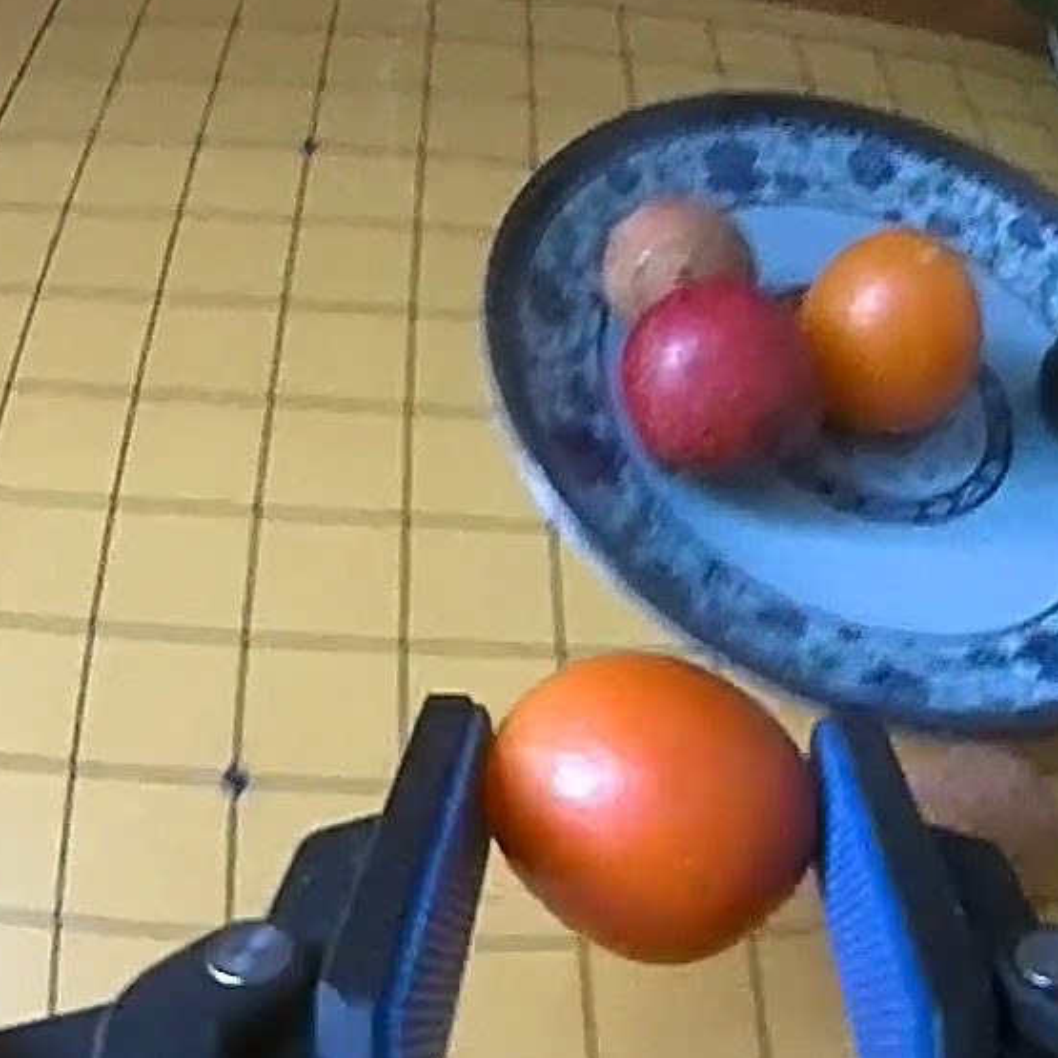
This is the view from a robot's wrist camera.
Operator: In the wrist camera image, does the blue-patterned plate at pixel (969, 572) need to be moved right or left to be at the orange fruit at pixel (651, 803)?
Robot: left
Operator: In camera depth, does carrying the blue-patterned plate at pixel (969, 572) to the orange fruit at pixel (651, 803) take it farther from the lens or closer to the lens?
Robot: closer
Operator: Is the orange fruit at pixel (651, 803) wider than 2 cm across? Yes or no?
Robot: yes
